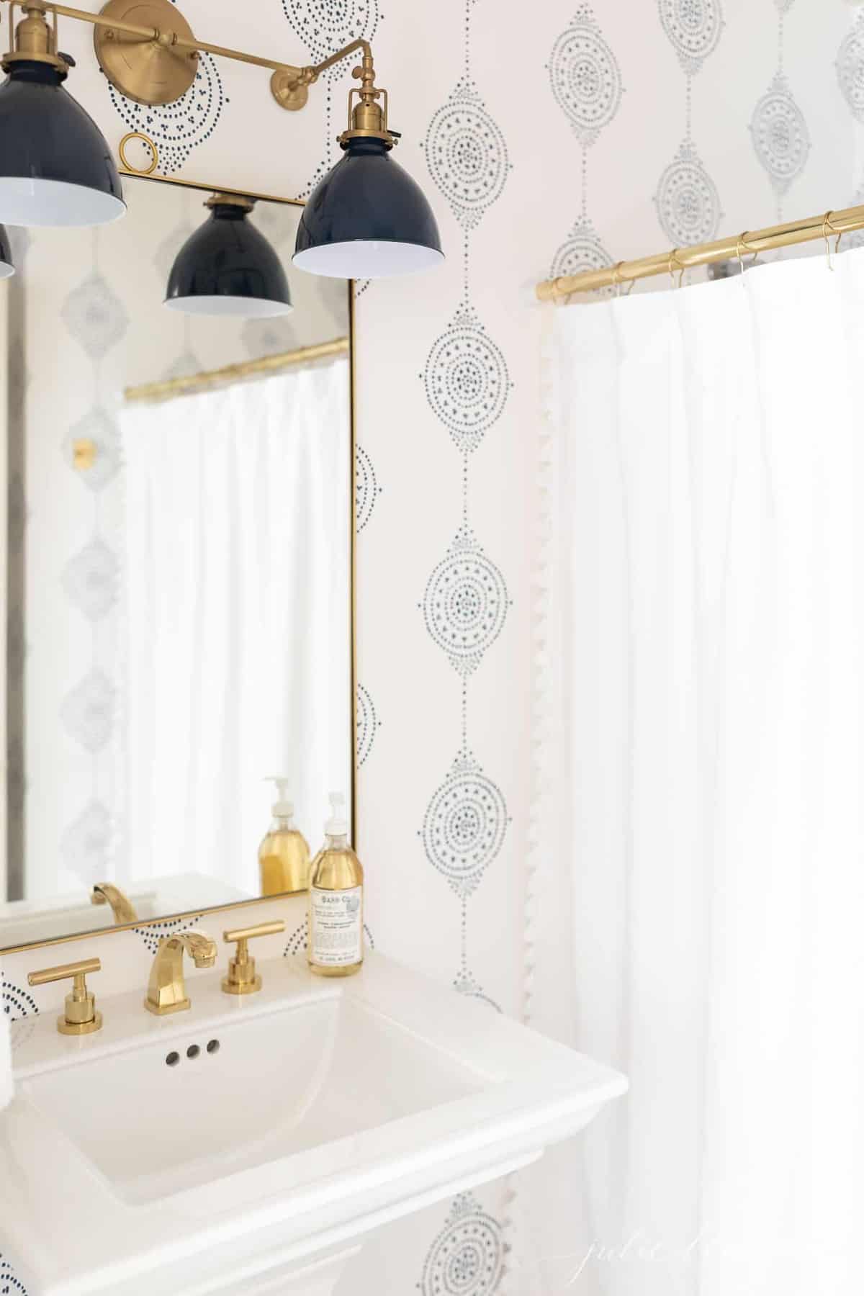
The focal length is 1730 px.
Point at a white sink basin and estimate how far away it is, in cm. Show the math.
Pixel: (244, 1095)
Endpoints: (50, 1119), (473, 1072)
Apparent span = √((473 − 50)² + (1119 − 1072)²) = 426 px
Real span ≈ 47.1 cm
Depth = focal length × real span / apparent span = 1730 × 47.1 / 426 = 191.3 cm
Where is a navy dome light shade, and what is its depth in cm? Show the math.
Pixel: (367, 219)
Endpoints: (297, 241), (426, 200)
Apparent span = √((426 − 297)² + (241 − 200)²) = 135 px
Real span ≈ 14.5 cm
Depth = focal length × real span / apparent span = 1730 × 14.5 / 135 = 185.8 cm
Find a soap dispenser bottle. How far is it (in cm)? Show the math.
Pixel: (335, 901)
Endpoints: (335, 975), (337, 792)
Apparent span = √((337 − 335)² + (975 − 792)²) = 183 px
Real span ≈ 21.3 cm
Depth = focal length × real span / apparent span = 1730 × 21.3 / 183 = 201.4 cm
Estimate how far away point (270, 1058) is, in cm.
195.3
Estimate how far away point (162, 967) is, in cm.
192.9
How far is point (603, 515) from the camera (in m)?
2.203
